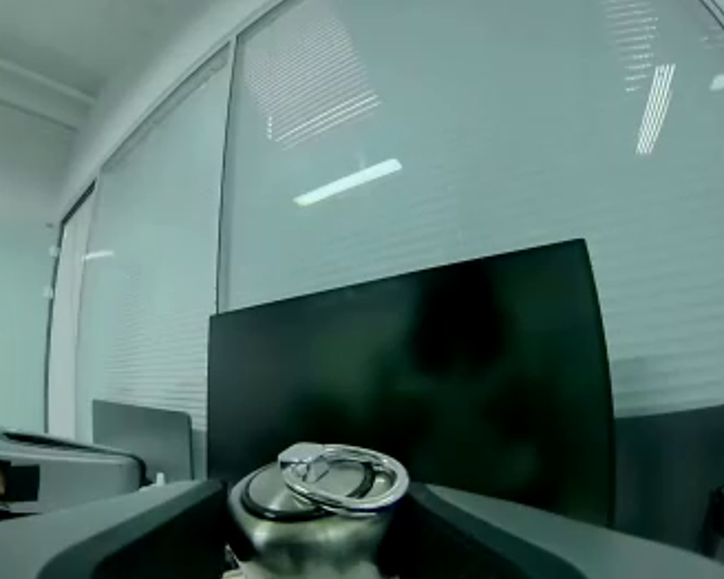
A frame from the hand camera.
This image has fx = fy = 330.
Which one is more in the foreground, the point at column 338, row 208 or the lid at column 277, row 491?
lid at column 277, row 491
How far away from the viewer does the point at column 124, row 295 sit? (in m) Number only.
1.124
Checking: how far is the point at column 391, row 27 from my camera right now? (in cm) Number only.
74.3
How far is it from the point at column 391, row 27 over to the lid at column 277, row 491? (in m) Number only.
0.983
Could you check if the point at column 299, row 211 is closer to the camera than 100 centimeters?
Yep.
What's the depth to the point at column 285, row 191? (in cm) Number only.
79.3
